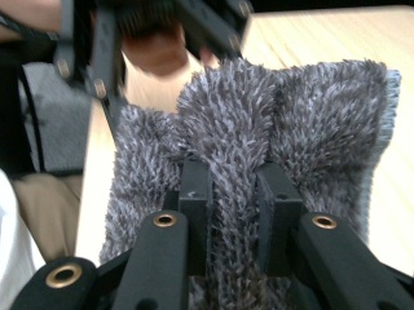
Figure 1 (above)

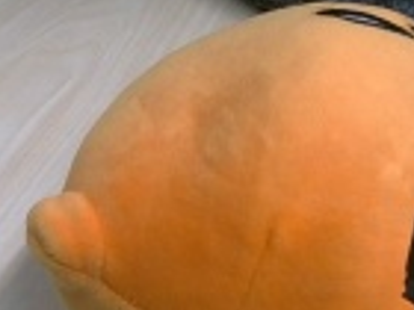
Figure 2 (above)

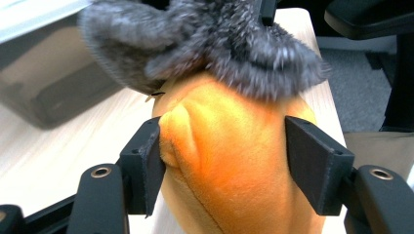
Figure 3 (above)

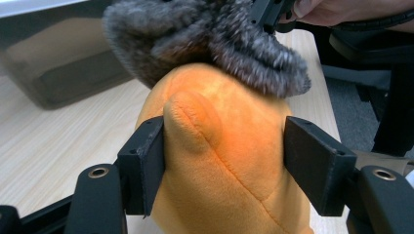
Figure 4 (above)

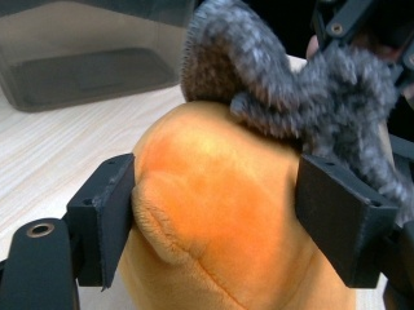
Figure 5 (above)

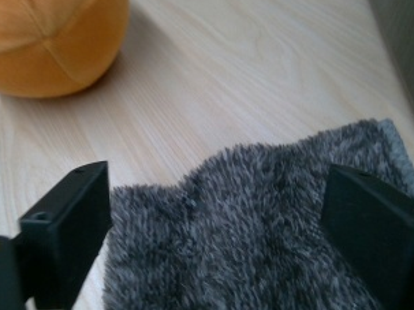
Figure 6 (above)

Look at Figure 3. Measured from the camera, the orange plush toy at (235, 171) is eight centimetres away.
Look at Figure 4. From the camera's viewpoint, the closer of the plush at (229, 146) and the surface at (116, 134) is the plush at (229, 146).
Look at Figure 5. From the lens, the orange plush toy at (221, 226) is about ten centimetres away.
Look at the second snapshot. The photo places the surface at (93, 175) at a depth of sixteen centimetres.
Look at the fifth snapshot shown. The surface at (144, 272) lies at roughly nine centimetres from the camera.
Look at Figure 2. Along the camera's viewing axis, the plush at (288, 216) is fourteen centimetres out.
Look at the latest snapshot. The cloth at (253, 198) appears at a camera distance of thirteen centimetres.
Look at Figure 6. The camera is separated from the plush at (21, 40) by fifteen centimetres.
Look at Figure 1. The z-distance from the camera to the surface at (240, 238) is ten centimetres.
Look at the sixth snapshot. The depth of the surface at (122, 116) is nineteen centimetres.
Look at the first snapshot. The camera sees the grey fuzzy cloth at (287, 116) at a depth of twelve centimetres.
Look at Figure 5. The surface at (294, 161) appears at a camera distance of ten centimetres.
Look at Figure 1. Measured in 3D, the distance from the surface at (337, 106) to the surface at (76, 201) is thirty-two centimetres.
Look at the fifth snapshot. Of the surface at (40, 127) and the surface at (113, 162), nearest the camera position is the surface at (113, 162).
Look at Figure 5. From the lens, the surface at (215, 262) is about eight centimetres away.
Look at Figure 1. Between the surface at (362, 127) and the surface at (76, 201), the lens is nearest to the surface at (362, 127).
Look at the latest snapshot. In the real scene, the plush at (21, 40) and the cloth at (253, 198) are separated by fourteen centimetres, point to point.
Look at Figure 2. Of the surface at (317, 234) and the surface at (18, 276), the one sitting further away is the surface at (18, 276).
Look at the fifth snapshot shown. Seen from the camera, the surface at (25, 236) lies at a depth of six centimetres.
